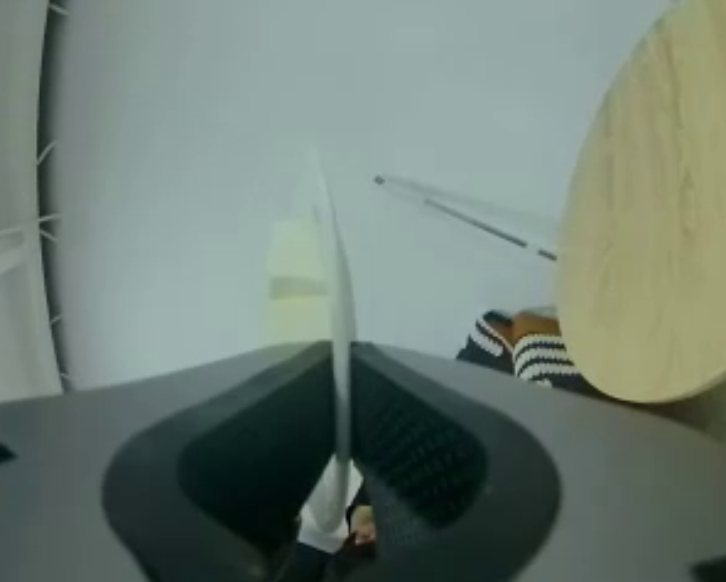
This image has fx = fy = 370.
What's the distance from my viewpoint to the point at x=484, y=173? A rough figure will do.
About 992 mm.
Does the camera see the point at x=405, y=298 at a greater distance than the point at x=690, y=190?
Yep.
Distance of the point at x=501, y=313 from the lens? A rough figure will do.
About 1283 mm.
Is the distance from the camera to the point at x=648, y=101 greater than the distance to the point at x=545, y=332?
Nope.
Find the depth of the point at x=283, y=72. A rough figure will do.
About 883 mm.
